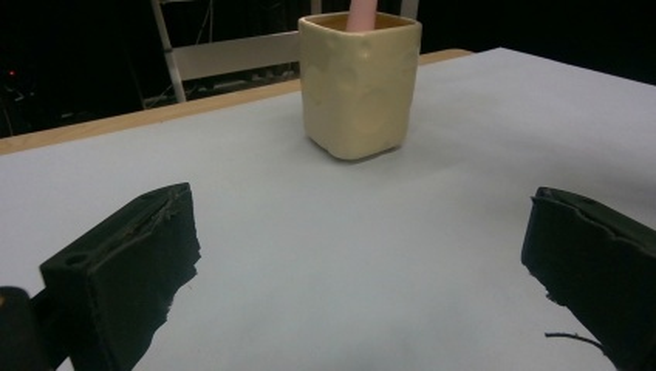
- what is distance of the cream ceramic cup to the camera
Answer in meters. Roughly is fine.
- 0.26 meters
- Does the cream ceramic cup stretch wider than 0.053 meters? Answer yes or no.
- yes
